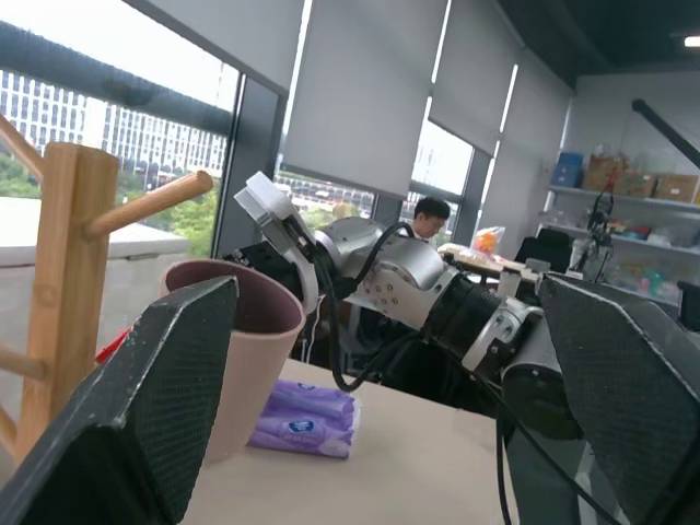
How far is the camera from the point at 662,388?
6.1 cm

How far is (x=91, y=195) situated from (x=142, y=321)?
15.9 cm

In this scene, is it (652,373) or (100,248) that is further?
(100,248)

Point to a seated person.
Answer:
(420, 219)

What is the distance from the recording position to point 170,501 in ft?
0.210

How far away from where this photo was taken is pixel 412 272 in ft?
1.124

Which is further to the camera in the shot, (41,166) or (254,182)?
(254,182)

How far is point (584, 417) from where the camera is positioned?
0.086 m

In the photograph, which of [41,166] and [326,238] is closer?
[41,166]

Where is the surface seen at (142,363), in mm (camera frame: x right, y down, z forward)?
(-29, 14, 61)

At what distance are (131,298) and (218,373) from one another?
45.3 cm

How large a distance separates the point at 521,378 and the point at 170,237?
1.360 feet

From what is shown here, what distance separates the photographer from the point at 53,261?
0.198 m

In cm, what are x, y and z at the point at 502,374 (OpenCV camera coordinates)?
(11.3, 8.2, 31.8)

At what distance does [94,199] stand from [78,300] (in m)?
0.050

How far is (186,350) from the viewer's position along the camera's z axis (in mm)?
71

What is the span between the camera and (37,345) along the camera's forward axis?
0.673 feet

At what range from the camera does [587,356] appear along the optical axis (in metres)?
0.079
